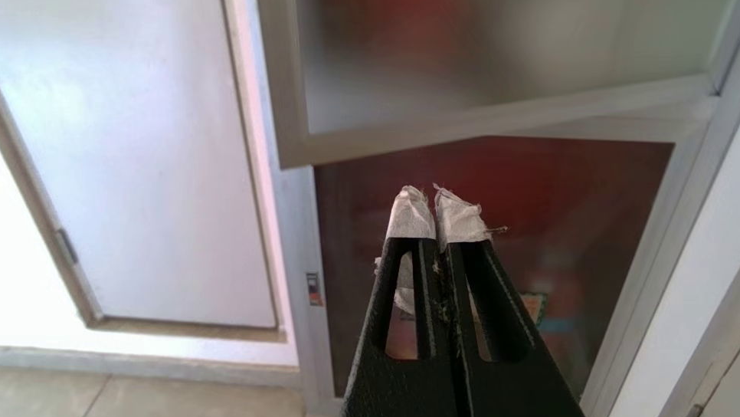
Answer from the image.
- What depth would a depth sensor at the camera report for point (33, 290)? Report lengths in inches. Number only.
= 52.0
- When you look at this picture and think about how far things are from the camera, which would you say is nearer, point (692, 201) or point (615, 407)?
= point (692, 201)
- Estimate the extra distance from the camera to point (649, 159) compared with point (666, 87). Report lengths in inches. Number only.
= 4.2
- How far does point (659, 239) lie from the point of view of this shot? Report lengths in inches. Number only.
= 31.5
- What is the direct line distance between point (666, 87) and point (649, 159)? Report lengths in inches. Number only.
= 5.6
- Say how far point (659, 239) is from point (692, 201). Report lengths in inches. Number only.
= 3.3
